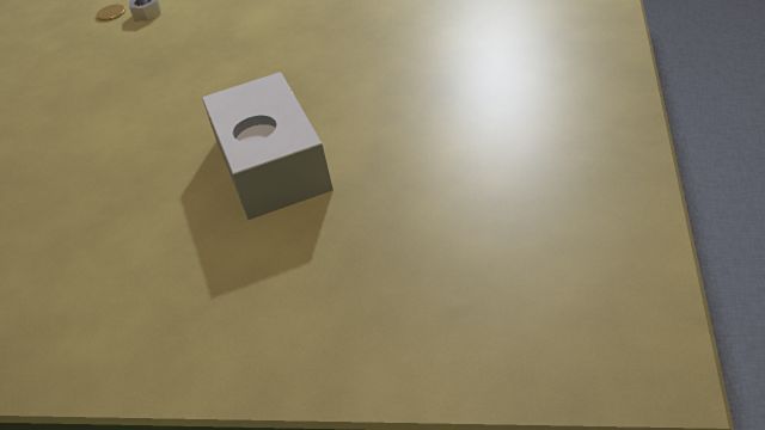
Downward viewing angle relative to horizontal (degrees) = 41 deg
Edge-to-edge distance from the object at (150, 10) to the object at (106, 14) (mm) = 9 mm
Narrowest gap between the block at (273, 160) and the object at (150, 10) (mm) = 171 mm
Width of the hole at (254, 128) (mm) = 22 mm
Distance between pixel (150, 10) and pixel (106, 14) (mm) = 38 mm
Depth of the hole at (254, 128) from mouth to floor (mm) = 6 mm
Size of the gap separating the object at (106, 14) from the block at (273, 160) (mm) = 193 mm
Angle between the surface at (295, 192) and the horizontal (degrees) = 90 deg
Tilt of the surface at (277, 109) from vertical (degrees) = 90 deg
